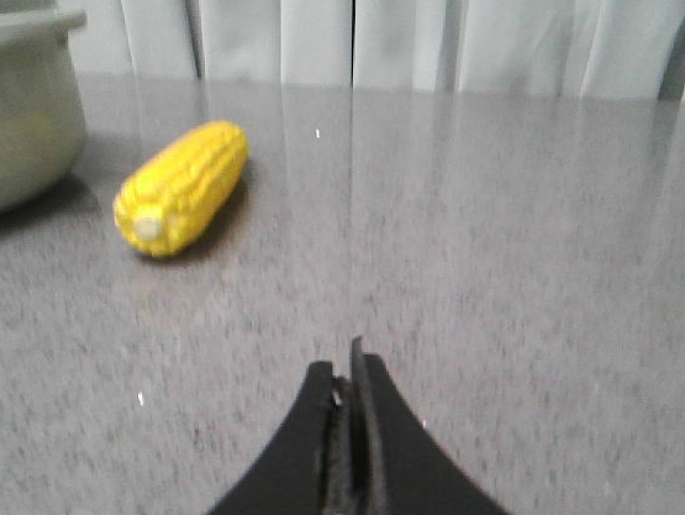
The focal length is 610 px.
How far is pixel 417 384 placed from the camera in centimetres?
26.0

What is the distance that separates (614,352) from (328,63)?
1.820 ft

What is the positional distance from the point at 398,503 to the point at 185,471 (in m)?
0.167

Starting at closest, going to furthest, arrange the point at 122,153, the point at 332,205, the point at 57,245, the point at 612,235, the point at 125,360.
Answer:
1. the point at 125,360
2. the point at 57,245
3. the point at 612,235
4. the point at 332,205
5. the point at 122,153

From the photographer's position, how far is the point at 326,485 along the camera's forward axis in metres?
0.075

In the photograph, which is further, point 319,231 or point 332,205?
point 332,205

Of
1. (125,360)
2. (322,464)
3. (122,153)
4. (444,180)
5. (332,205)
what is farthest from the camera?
(122,153)

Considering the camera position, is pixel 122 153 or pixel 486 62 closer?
pixel 122 153

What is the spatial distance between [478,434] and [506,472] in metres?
0.019

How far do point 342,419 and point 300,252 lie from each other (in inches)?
10.76

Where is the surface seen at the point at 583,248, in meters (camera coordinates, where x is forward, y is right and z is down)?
(0.373, 0.146, -0.005)

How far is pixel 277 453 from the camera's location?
8.2 cm

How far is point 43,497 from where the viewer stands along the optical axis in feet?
0.681

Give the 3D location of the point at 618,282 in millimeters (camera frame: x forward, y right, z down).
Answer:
(338, 152, 13)

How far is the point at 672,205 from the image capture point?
0.436 metres

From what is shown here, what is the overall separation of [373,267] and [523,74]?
467 mm

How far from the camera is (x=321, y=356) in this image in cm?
27.5

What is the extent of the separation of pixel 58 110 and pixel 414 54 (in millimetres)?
449

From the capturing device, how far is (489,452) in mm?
228

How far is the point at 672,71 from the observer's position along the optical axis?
68.7 cm

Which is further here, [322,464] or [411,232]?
[411,232]

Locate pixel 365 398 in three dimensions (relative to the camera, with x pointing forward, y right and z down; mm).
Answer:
(96, 4, 22)

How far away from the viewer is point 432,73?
0.728 m
